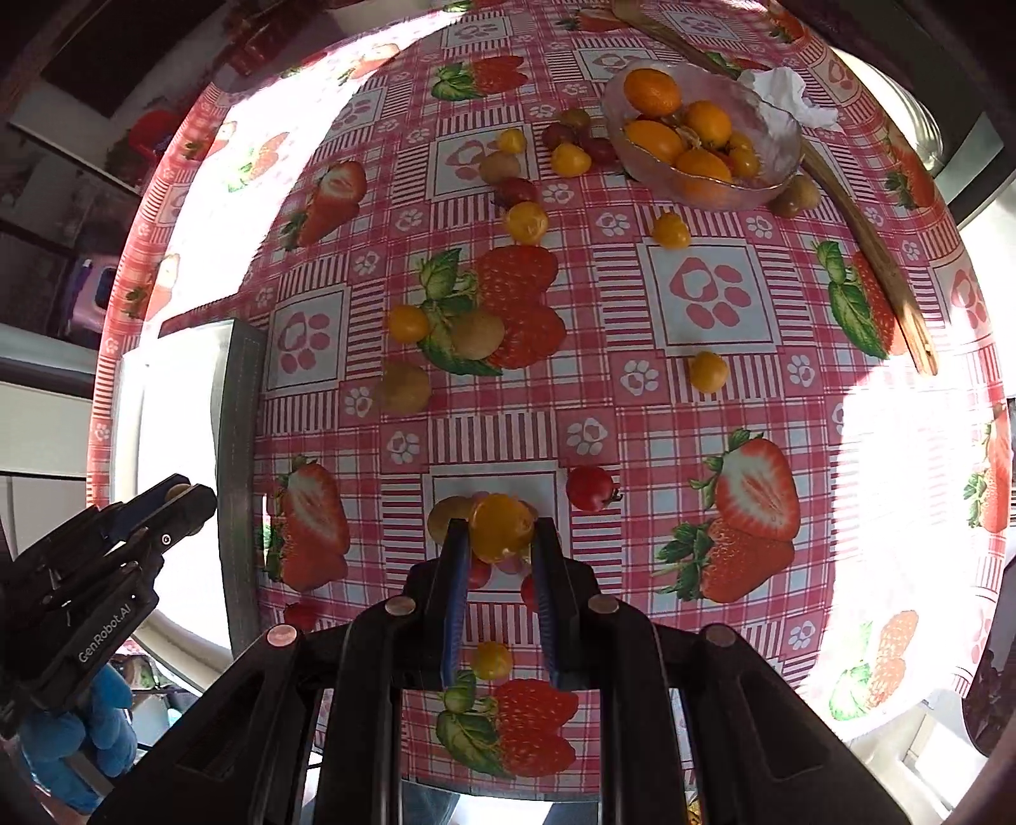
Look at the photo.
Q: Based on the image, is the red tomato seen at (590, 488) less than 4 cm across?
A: Yes
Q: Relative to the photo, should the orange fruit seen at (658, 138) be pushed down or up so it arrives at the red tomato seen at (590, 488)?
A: Down
